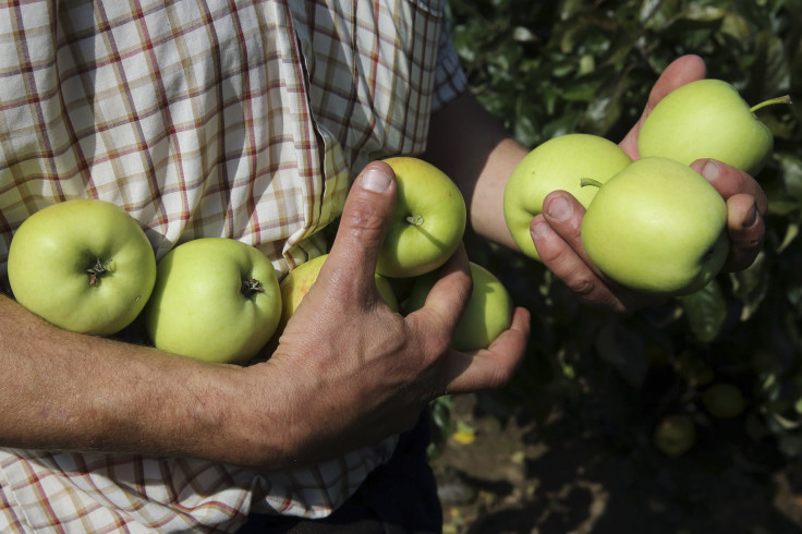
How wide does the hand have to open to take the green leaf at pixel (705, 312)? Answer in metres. 0.05m
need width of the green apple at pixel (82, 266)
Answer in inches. 3in
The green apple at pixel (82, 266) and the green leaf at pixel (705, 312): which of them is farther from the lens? The green leaf
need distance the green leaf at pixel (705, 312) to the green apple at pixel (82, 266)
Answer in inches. 20in
